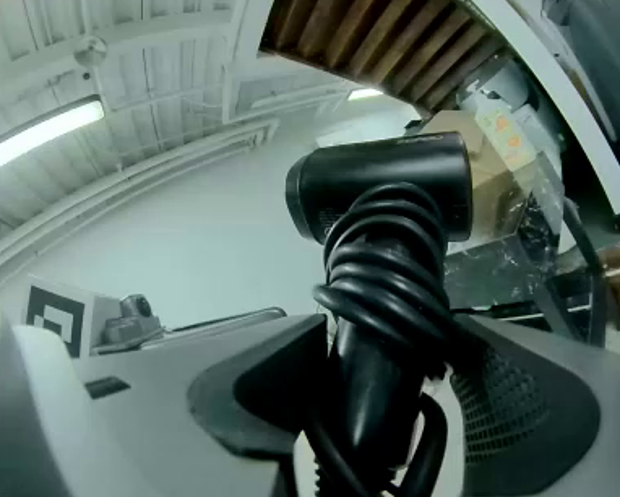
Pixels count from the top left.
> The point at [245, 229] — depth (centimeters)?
307.7 centimeters, roughly.
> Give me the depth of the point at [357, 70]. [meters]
Somewhere near 2.075 meters.
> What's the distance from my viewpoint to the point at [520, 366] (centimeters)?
That's 5.6 centimeters.
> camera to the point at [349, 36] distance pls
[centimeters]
Looks like 169.0 centimeters.
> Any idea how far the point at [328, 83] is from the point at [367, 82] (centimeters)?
The distance is about 82.2 centimeters.
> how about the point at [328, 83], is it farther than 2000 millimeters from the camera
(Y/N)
Y
